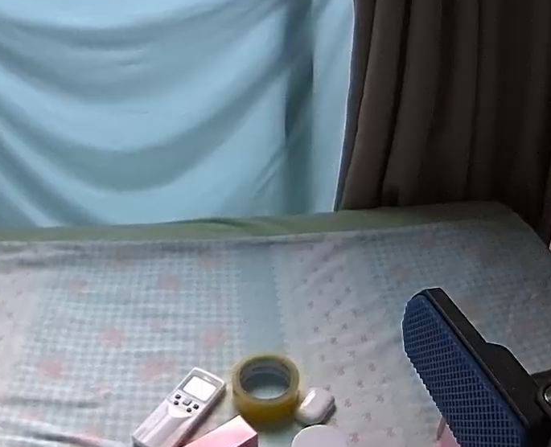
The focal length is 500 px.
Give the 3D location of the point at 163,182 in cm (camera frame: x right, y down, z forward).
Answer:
(-28.8, -10.4, 126.0)

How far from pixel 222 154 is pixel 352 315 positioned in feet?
1.94

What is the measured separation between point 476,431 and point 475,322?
0.78 metres

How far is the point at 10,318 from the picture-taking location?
31.16 inches

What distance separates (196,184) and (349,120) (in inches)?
17.40

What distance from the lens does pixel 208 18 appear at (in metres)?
1.06

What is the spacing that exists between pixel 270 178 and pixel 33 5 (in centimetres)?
74.7

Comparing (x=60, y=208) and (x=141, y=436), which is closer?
(x=141, y=436)

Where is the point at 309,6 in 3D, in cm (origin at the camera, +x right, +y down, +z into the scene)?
(9.0, -50.1, 107.9)

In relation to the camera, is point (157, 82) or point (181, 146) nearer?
point (157, 82)

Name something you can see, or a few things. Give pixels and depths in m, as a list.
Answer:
- white remote [178,413]: 0.649 m
- small white case [315,407]: 0.664 m
- yellow tape roll [265,387]: 0.715 m

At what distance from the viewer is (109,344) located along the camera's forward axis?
2.512 feet

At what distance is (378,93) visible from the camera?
100.0 centimetres

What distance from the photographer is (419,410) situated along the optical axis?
0.66 m

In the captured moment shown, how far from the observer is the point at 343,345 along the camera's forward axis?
78.0 centimetres

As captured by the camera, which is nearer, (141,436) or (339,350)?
(141,436)

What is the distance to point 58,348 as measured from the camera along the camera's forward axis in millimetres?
747

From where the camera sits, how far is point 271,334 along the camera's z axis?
0.80m
